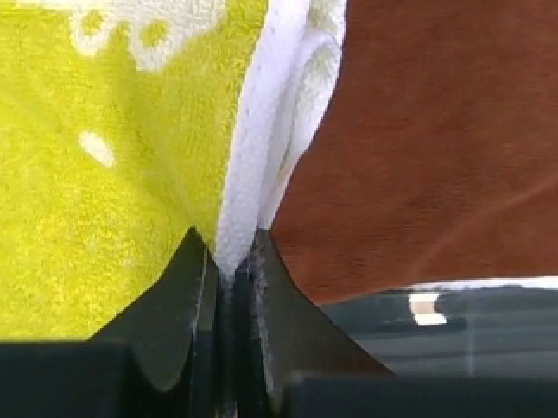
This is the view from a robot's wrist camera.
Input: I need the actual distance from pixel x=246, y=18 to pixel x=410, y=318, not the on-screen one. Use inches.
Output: 9.3
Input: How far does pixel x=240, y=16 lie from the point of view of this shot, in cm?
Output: 12.8
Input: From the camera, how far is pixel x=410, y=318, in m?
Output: 0.334
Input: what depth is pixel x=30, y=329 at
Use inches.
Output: 7.0
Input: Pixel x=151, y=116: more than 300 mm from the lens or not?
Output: nope
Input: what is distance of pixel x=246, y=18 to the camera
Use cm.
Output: 12.7
